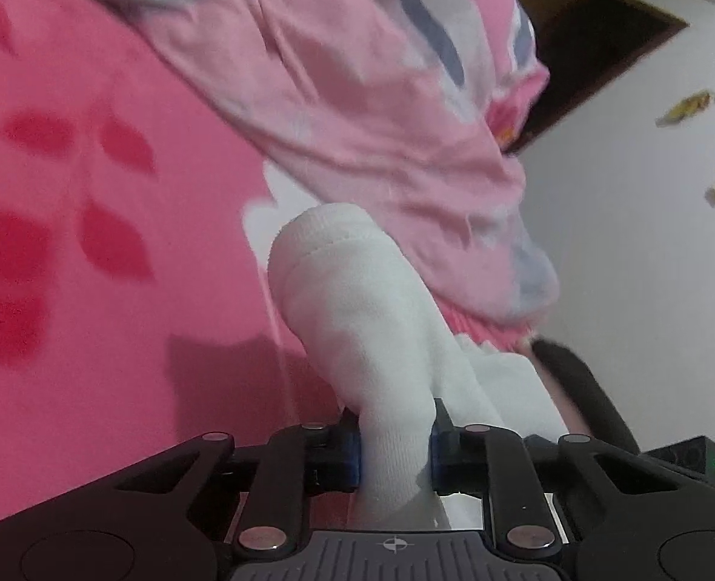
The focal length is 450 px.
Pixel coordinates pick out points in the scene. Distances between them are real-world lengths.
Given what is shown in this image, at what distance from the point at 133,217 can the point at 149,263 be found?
0.104 feet

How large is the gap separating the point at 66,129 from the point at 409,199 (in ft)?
1.228

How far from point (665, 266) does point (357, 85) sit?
1.443 metres

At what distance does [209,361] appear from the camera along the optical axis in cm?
20.7

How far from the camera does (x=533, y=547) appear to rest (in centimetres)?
5.6

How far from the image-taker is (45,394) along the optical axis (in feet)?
0.418

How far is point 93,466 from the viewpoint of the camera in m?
0.126

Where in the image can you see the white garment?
(359,314)

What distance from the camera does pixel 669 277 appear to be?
1.366 metres

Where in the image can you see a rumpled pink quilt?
[347, 84]

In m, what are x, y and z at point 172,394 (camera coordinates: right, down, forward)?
(-0.078, 0.042, 0.176)

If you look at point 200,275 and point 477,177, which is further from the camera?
point 477,177

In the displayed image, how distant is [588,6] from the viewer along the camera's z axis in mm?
2123

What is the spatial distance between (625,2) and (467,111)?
7.900 ft

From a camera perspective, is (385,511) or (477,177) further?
(477,177)

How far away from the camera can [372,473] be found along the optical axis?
4.34 inches

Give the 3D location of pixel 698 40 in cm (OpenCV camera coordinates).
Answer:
(166.5, -128.5, 153.5)

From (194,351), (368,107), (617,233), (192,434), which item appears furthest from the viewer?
(617,233)

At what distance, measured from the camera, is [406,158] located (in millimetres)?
520
